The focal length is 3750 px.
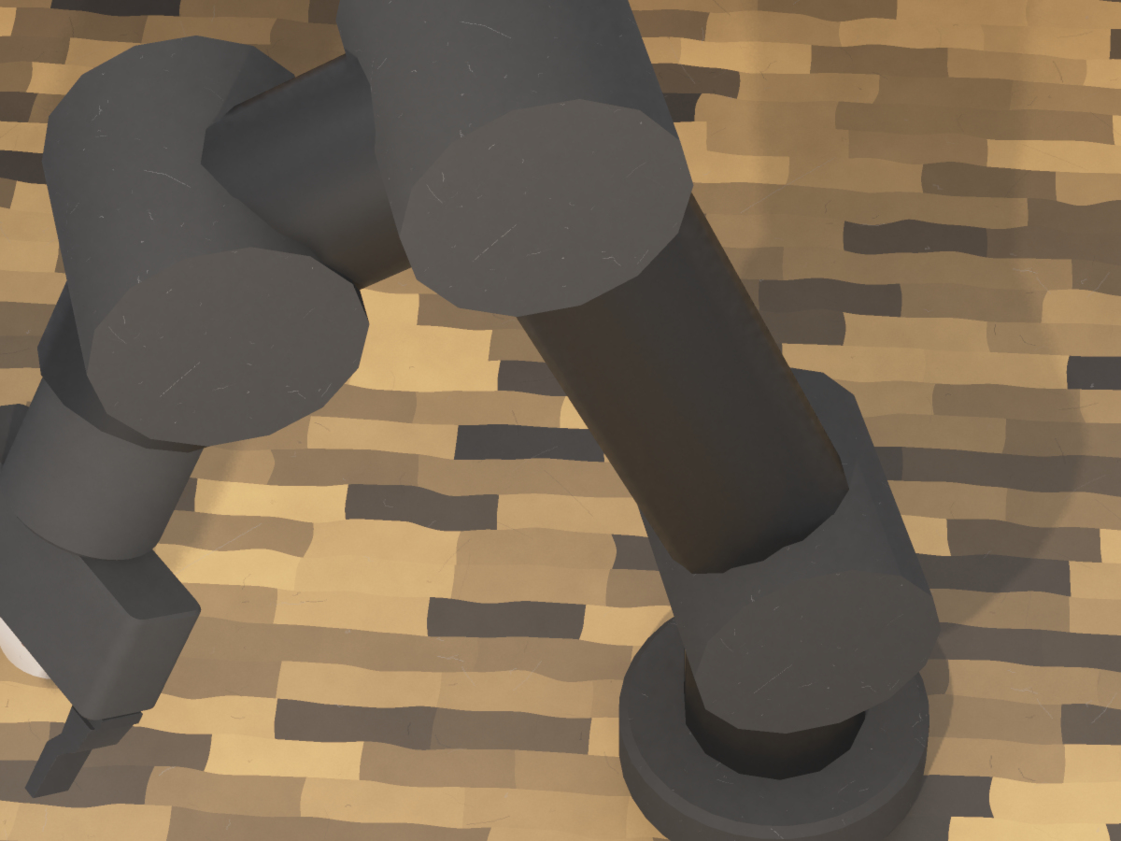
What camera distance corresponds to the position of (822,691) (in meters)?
1.556

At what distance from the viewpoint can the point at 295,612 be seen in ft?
5.699

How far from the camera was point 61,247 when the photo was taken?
1.405m

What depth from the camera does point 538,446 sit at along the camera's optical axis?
1.801 metres

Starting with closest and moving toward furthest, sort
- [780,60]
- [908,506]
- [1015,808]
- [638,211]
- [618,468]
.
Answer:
[638,211]
[618,468]
[1015,808]
[908,506]
[780,60]

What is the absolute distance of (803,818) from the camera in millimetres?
1615

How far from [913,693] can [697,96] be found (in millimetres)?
425

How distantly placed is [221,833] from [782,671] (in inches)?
10.99

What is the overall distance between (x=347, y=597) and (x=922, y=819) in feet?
0.946

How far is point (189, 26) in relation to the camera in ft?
6.555

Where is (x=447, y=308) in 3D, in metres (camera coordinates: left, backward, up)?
(0.056, -1.861, 0.055)

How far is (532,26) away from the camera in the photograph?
129.0 centimetres

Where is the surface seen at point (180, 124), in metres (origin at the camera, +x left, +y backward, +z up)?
(0.139, -1.377, 0.109)

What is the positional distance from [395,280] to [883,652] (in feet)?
1.397

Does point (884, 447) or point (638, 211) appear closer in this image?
point (638, 211)

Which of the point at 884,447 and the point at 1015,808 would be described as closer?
the point at 1015,808

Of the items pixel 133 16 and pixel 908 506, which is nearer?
pixel 908 506

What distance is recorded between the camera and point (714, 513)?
1.481m

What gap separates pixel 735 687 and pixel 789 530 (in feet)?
0.257

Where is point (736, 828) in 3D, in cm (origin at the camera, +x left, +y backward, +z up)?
(-7.6, -161.4, -17.5)

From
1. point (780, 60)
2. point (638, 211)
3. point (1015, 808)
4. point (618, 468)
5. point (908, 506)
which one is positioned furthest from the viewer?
point (780, 60)

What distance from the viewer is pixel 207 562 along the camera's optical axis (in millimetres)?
1758

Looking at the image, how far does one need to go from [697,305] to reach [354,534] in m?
0.409
